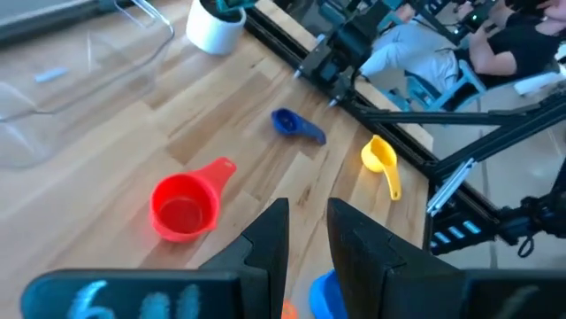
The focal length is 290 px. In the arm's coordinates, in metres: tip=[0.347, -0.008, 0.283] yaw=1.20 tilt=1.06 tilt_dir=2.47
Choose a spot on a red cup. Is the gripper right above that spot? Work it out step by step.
Red cup: pixel (187, 193)
Spot straight below the gripper: (171, 317)
Offset right in the image ≈ -0.016 m (as if seen from straight overhead; perspective puts the point's pixel right of the landing spot)
Offset up in the image ≈ 0.142 m
Image right, in the arm's axes = (cos(yaw), sin(yaw)) = (cos(1.20), sin(1.20)) = (0.362, 0.932)
Image up, in the arm's axes = (-sin(yaw), cos(yaw)) = (-0.932, 0.362)
Move = offset right × image right + offset up × image up = -0.016 × (0.362, 0.932) + 0.142 × (-0.932, 0.362) = (-0.138, 0.036) m
Goal = tip + move = (0.347, -0.008) + (-0.138, 0.036) = (0.209, 0.028) m
Length of the move = √((-0.138)² + 0.036²) = 0.143 m
Lined up (within 0.02 m)? 0.143 ≥ 0.02, so no
